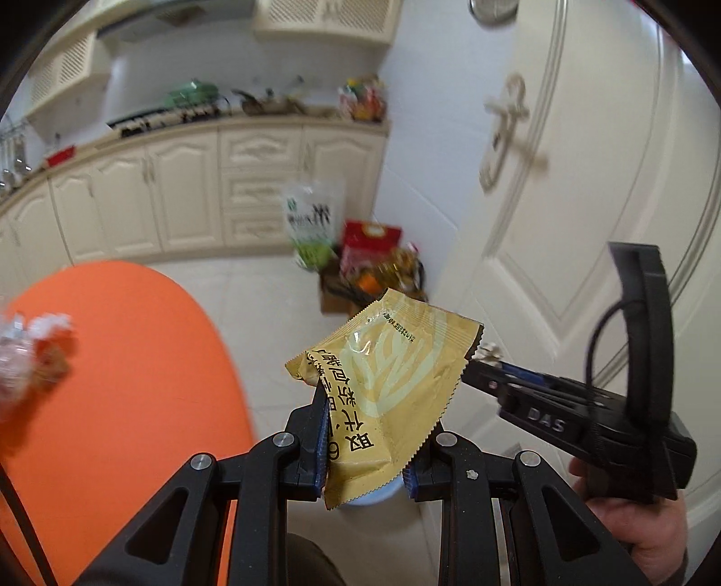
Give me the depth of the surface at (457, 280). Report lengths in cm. It's 70.0 cm away.
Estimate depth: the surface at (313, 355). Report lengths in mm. Looks like 111 mm.
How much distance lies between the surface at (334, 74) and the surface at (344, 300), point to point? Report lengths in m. About 1.651 m, straight-line.
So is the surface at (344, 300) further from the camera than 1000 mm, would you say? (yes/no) Yes.
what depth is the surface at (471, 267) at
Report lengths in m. Roughly 0.644 m from the viewpoint.
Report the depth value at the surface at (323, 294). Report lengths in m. Close to 1.371 m.
